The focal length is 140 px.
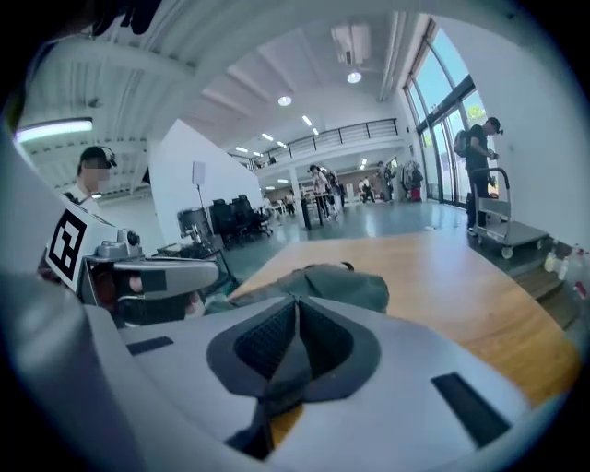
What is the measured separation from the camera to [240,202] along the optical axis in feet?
11.53

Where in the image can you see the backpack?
[337, 279]

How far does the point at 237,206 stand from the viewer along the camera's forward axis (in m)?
3.51

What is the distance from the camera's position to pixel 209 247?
4.386 feet
